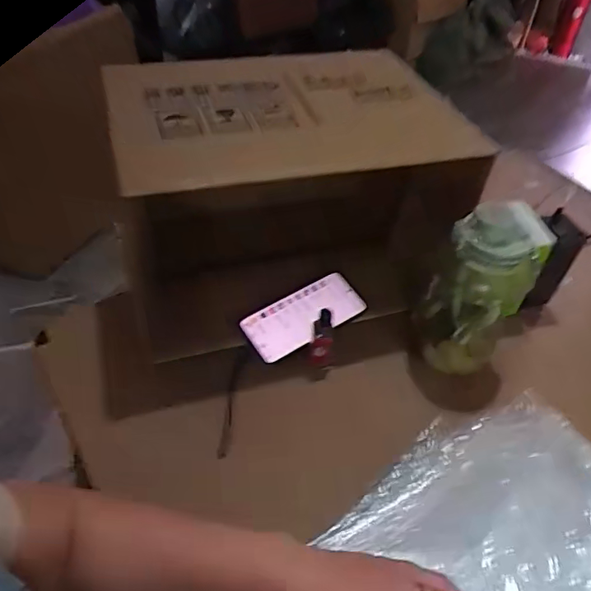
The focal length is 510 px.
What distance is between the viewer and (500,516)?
0.506m

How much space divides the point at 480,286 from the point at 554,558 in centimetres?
27.3

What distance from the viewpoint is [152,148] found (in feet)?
1.835

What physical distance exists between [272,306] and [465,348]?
24.9cm

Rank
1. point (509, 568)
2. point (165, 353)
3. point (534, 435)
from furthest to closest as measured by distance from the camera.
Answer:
point (165, 353) → point (534, 435) → point (509, 568)

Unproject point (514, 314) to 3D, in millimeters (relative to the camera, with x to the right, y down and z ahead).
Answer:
(310, 26, 722)

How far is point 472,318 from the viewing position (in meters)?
0.589

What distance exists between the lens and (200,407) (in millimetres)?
592

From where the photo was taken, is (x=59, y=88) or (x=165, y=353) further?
(x=165, y=353)

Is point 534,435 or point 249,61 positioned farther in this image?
point 249,61

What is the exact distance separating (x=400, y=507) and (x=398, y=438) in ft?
0.358

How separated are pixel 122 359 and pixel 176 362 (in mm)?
65

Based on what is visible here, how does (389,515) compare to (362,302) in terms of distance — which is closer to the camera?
(389,515)

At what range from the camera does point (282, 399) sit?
23.92 inches

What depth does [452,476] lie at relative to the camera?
0.525m

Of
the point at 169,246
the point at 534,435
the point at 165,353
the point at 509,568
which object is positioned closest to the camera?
the point at 509,568

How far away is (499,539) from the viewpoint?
0.491m

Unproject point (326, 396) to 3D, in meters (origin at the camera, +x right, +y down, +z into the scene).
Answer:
(0.037, 0.121, 0.614)

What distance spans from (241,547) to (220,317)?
0.302 metres

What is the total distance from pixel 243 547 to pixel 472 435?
28.0 cm

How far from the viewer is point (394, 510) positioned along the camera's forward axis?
1.641 feet

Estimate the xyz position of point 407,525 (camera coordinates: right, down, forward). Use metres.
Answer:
(0.107, 0.221, 0.491)

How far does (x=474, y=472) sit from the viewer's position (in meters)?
0.529
